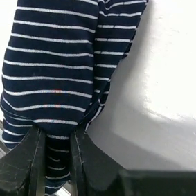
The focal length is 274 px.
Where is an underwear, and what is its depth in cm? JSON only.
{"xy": [53, 55], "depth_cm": 13.0}
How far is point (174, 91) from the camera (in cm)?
13.0
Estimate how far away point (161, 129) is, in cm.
13.4
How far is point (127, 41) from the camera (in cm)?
13.6
